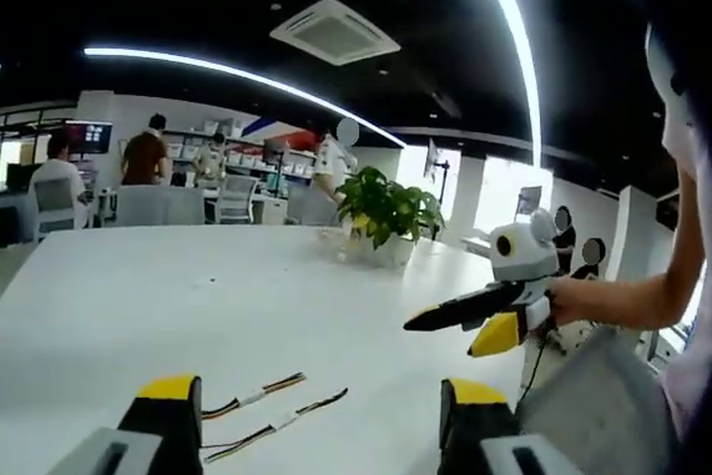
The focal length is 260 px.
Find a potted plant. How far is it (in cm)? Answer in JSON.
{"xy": [390, 213], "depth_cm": 82.9}
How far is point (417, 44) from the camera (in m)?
2.177
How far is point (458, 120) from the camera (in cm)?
405.3
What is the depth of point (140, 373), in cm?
23.0
